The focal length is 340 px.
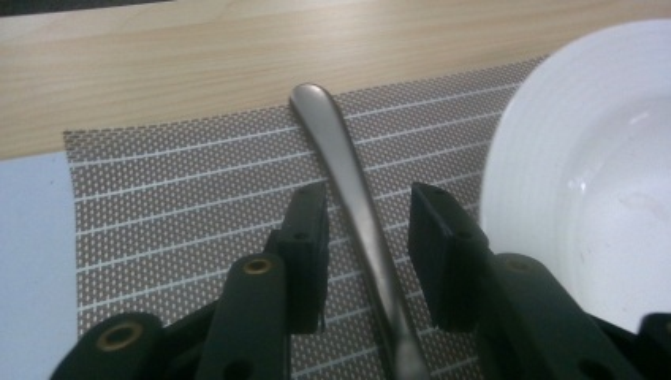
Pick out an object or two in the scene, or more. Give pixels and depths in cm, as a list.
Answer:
- metal handle [348, 168]: 13.3 cm

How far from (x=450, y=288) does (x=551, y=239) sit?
0.05 m

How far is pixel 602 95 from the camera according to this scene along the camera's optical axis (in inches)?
4.93

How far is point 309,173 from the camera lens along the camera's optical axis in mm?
134

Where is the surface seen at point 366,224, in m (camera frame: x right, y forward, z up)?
(0.011, 0.126, -0.012)

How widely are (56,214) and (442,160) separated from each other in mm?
145

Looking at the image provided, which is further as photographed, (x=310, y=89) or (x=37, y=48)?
(x=37, y=48)

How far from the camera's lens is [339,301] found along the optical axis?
0.386ft

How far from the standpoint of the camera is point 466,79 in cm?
15.9

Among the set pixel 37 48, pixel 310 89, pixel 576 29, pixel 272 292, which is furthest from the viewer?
pixel 576 29

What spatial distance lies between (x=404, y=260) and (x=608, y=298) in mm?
73

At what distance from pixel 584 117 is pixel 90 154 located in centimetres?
18.0

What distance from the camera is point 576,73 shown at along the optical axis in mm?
123

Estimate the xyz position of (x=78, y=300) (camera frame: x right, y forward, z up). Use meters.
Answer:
(-0.083, 0.109, -0.035)

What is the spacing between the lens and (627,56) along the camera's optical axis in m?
0.13

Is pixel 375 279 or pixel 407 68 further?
pixel 407 68

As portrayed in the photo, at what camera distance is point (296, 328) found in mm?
79

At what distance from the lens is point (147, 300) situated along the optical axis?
0.11m
